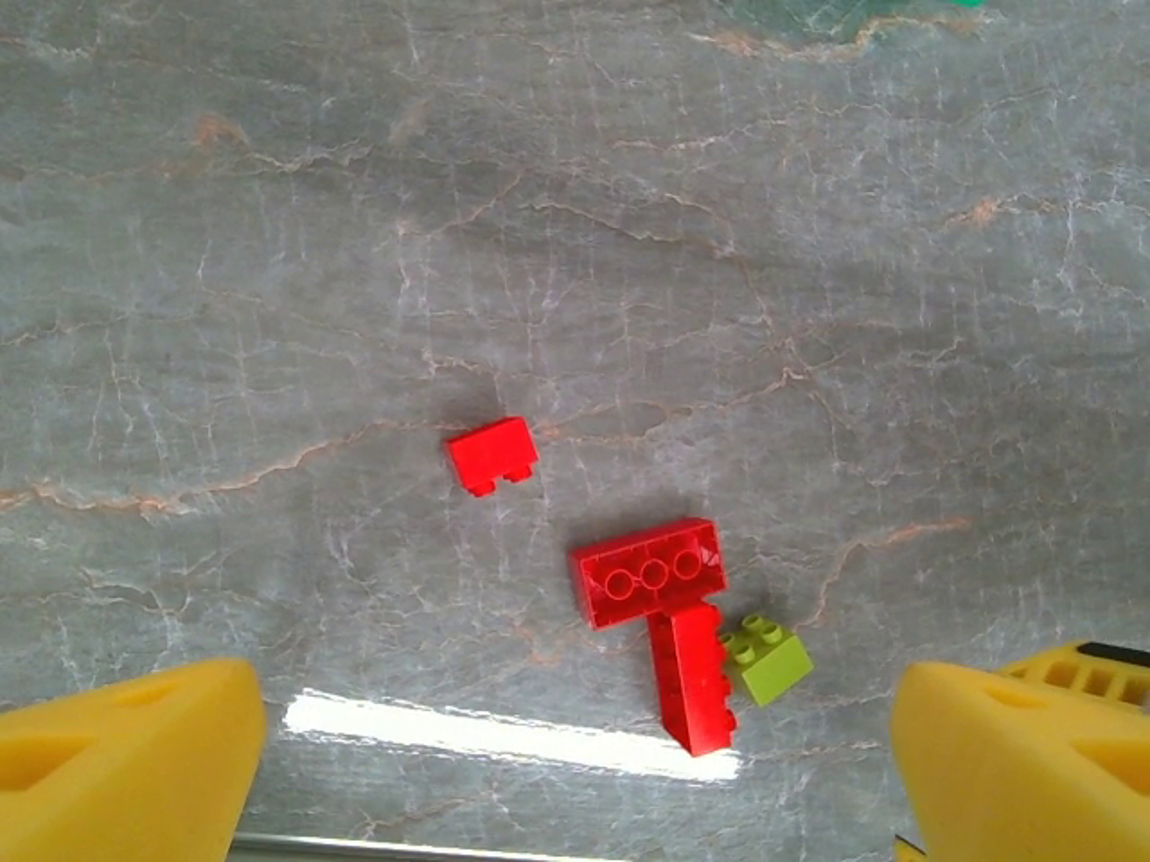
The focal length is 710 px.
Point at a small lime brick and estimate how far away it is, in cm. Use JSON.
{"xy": [768, 659], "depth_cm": 30.9}
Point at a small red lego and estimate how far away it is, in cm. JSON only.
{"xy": [496, 449], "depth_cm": 27.8}
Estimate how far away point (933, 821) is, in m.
0.09
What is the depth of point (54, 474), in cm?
26.4
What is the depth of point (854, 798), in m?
0.36
